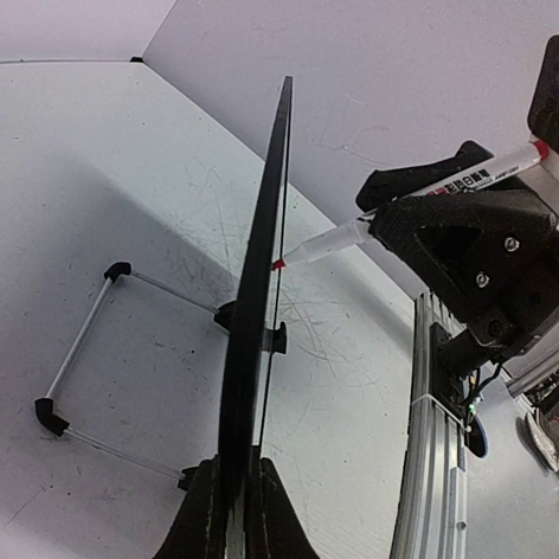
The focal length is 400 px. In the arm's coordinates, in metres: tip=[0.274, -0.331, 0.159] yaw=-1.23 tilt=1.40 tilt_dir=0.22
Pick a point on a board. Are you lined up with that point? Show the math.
Board: at (256, 299)
Where the gripper would land if lowered vertically: (83, 550)
Gap right in the image ≈ -0.020 m, after correcting for the viewing angle (in raw pixels, the point is right of the landing spot)
Gap up in the image ≈ 0.020 m
Image right, in the arm's axes = (cos(yaw), sin(yaw)) = (cos(-1.23), sin(-1.23)) = (0.334, -0.942)
Image up, in the arm's axes = (-sin(yaw), cos(yaw)) = (0.942, 0.334)
Move = gap right × image right + gap up × image up = -0.020 × (0.334, -0.942) + 0.020 × (0.942, 0.334) = (0.012, 0.026) m
Goal = tip + move = (0.274, -0.331) + (0.012, 0.026) = (0.286, -0.305) m
Distance to move = √(0.012² + 0.026²) = 0.029 m
Lined up (within 0.02 m)? 0.029 ≥ 0.02, so no
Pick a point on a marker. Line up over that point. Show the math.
Marker: at (482, 173)
Where the gripper would land if lowered vertically: (83, 550)
Gap right in the image ≈ 0.059 m
Gap up in the image ≈ 0.092 m
Image right, in the arm's axes = (cos(yaw), sin(yaw)) = (cos(-1.23), sin(-1.23)) = (0.334, -0.942)
Image up, in the arm's axes = (-sin(yaw), cos(yaw)) = (0.942, 0.334)
Move = gap right × image right + gap up × image up = 0.059 × (0.334, -0.942) + 0.092 × (0.942, 0.334) = (0.106, -0.025) m
Goal = tip + move = (0.274, -0.331) + (0.106, -0.025) = (0.380, -0.356) m
Distance to move = √(0.106² + (-0.025)²) = 0.109 m
Already lined up (within 0.02 m)? 0.109 ≥ 0.02, so no
